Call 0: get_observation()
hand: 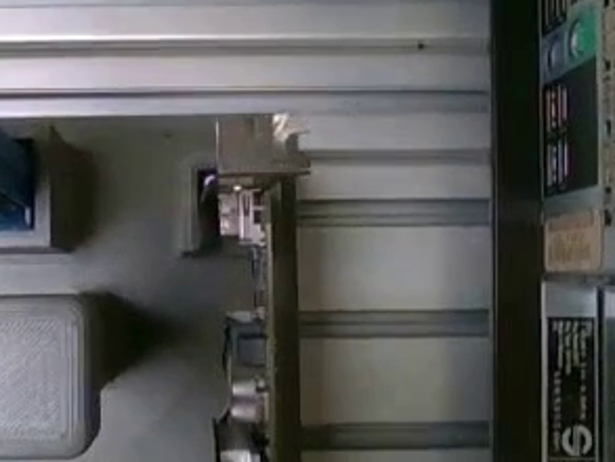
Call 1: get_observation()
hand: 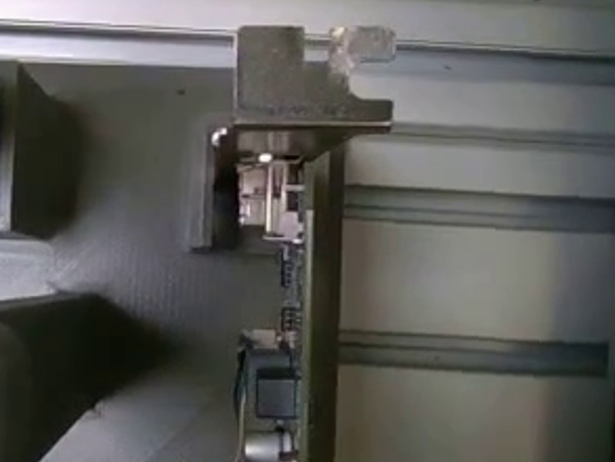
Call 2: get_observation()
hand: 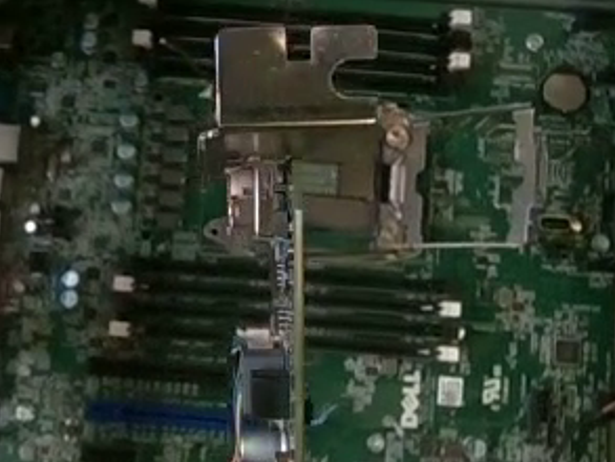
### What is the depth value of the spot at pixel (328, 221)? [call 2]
~398 mm

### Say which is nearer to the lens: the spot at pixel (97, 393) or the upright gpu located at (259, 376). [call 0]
the spot at pixel (97, 393)

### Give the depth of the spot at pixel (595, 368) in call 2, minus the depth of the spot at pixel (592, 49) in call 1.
173 mm

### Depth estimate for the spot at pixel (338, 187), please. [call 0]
~297 mm

